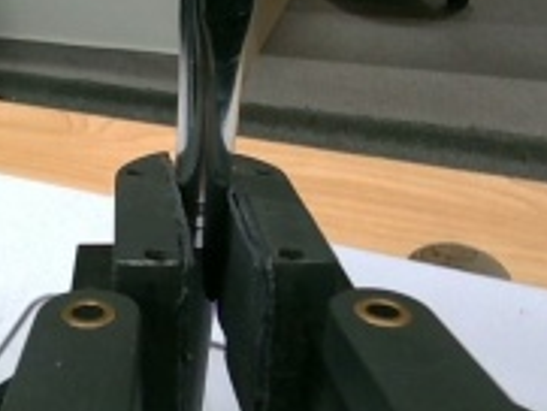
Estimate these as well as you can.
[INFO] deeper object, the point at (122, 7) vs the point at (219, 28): the point at (122, 7)
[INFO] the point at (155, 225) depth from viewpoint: 0.086 meters
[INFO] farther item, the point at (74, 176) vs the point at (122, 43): the point at (122, 43)
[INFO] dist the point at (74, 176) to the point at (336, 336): 0.366 meters
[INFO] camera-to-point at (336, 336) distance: 0.072 meters
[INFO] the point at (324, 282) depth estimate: 0.081 meters
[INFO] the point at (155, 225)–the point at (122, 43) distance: 1.578 meters
